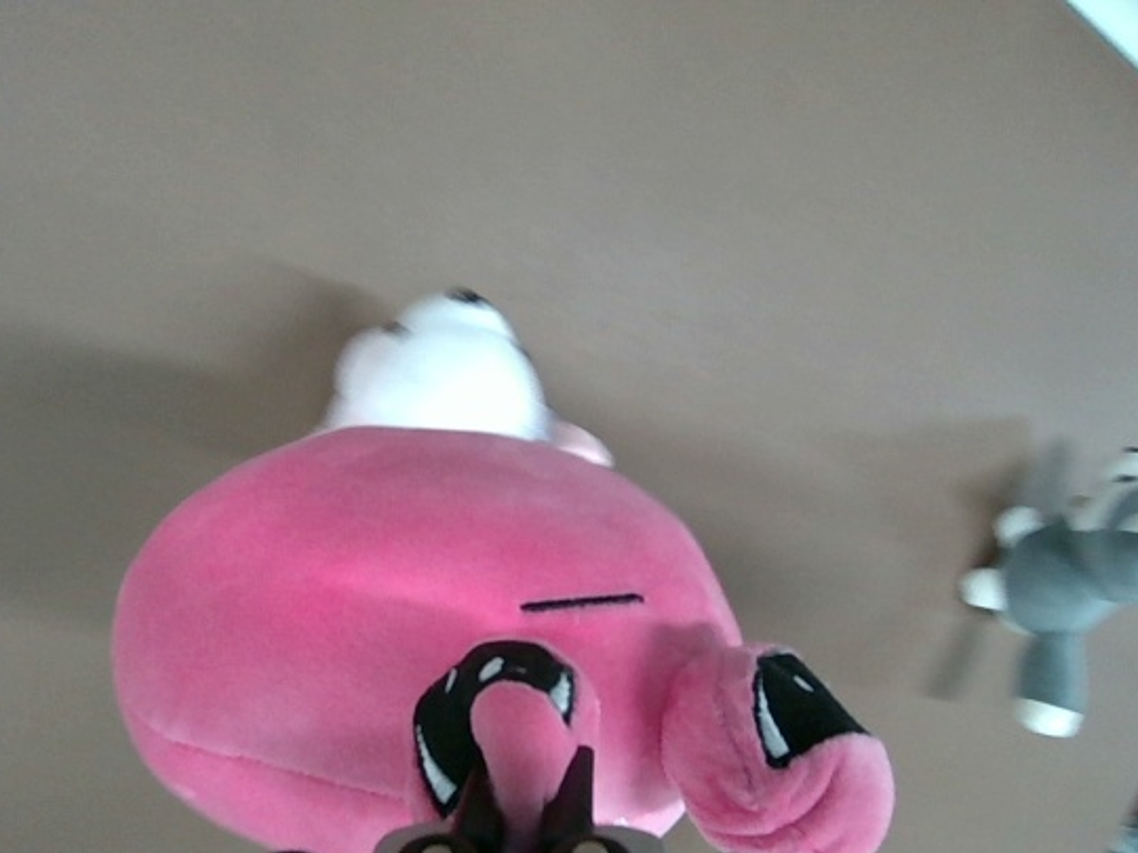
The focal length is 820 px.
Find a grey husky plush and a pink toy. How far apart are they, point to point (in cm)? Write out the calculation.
Grey husky plush: at (1132, 542), depth ≈ 68.9 cm
Pink toy: at (382, 609), depth ≈ 18.3 cm
Gap in the image plane ≈ 51.2 cm
Depth gap = 68.9 - 18.3 = 50.6 cm
Distance = √(gap in the image plane² + depth gap²) = √(51.2² + 50.6²) = 72.0 cm
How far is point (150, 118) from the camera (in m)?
0.434
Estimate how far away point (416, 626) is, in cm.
18.2
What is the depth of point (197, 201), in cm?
45.4
